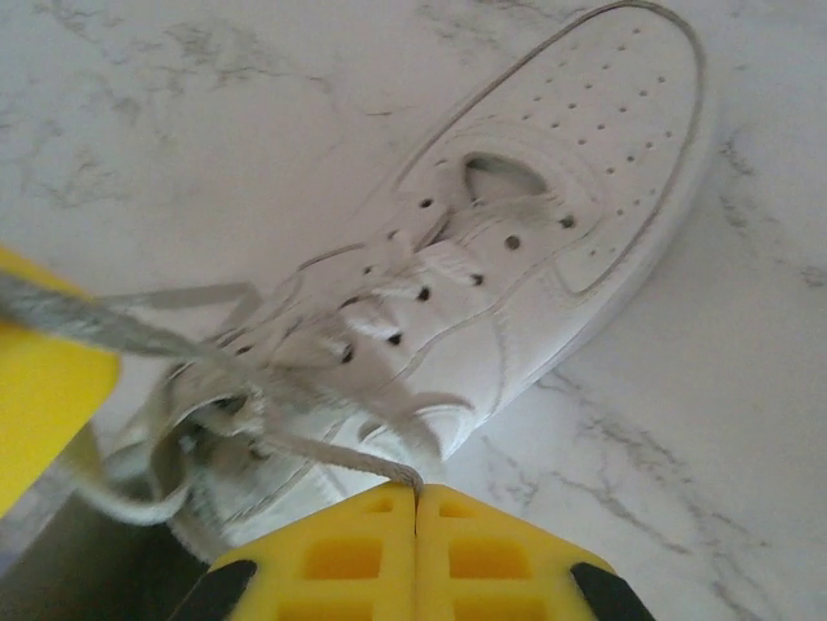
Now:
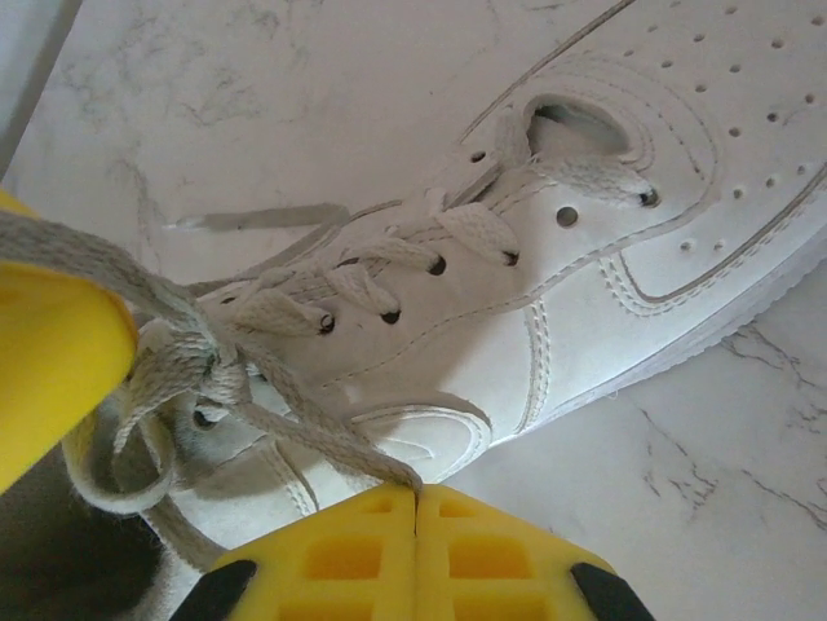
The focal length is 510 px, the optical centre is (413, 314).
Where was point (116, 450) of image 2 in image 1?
moved
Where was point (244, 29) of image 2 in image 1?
[104, 113]
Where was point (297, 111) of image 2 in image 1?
[168, 196]
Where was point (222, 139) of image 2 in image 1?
[91, 220]
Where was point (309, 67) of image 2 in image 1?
[175, 154]
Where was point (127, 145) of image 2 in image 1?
out of view
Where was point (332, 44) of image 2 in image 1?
[196, 134]
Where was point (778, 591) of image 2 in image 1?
hidden
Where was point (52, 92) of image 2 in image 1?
out of view
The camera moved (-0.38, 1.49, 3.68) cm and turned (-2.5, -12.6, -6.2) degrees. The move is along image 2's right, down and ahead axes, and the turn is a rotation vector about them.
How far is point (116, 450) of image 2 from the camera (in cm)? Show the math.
Match in image 1: it moved, so can't triangulate
Depth ≈ 8.8 cm
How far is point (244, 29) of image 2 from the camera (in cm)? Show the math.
Match in image 1: (104, 113)
Lens distortion: small
Without the rotation = (104, 113) rotated by (2.5, 12.6, 6.2) degrees = (259, 83)
Shift in y = 83 − 29 = 54 px
Pixels from centre = 83 − 314 = -231 px
Depth = (focal length × move down − pixels from centre × move ahead) ÷ shift = (510 × 1.49 − (-231) × 3.68) ÷ 54 = (759.9 − (-850.08)) ÷ 54 = 1609.98 ÷ 54 = 29.8 cm
